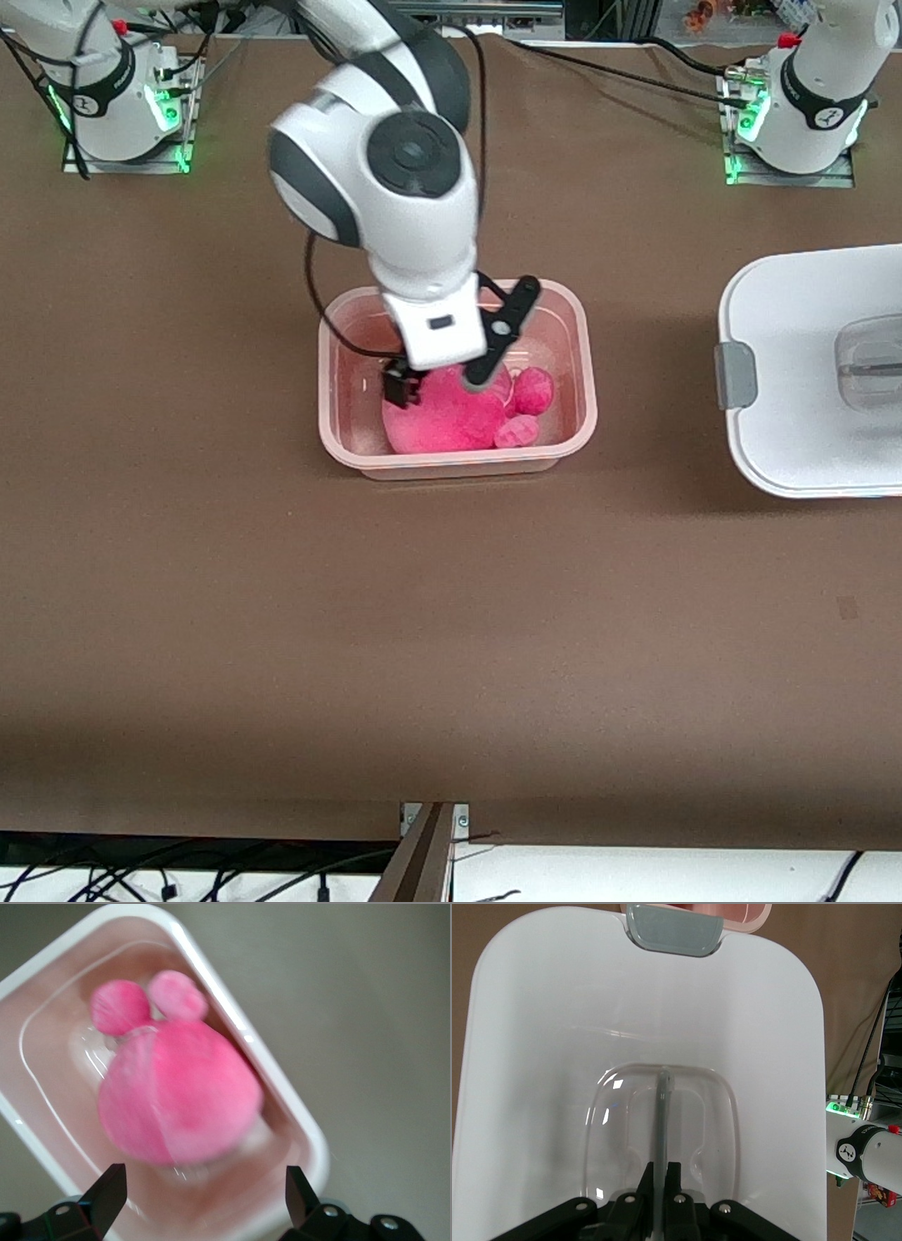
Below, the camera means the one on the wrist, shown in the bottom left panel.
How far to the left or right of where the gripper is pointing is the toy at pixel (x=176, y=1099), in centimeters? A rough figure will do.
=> 3 cm to the left.
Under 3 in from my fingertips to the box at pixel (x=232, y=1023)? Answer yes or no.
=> No.
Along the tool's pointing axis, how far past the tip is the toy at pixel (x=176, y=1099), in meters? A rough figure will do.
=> 0.08 m.
